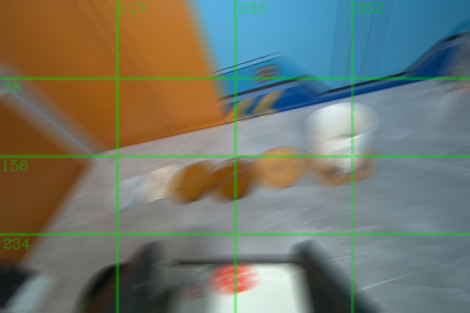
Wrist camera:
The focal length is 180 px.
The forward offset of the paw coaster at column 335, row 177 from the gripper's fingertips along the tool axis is 22.8 centimeters.
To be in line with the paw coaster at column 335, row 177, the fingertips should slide 21.6 centimeters to the right.
